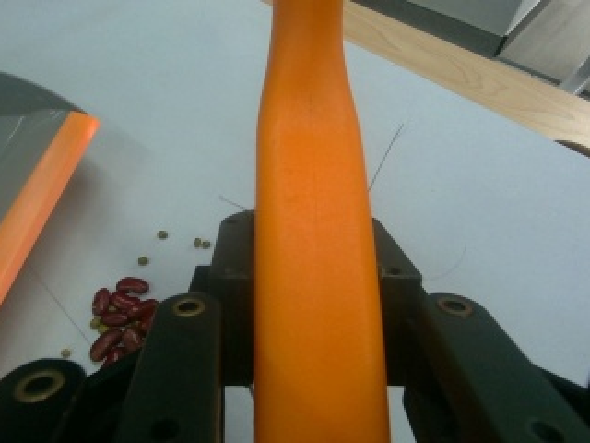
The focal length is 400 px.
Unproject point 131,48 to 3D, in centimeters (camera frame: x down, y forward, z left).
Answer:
(-14.2, 31.9, 13.5)

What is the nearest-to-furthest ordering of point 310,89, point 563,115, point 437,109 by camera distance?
point 310,89 < point 437,109 < point 563,115

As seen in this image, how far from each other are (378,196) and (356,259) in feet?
0.57

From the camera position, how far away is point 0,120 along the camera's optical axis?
0.24 metres

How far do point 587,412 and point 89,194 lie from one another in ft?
0.79

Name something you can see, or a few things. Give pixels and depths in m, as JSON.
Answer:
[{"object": "handle", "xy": [314, 194], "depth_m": 0.085}]

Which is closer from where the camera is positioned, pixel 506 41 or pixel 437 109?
pixel 437 109

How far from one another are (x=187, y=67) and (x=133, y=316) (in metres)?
0.21

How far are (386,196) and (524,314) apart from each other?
9.4 centimetres

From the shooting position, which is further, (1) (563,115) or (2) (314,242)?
(1) (563,115)

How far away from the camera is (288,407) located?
0.07m

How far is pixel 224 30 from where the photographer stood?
0.34m

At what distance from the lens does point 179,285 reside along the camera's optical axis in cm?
20.2

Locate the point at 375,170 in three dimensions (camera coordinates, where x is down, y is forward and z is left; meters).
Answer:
(-0.032, 0.258, -0.050)

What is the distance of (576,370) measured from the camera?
19.4 cm

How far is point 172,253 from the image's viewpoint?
21.2 cm

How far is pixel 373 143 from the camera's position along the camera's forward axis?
274 mm

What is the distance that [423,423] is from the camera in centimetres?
7.3
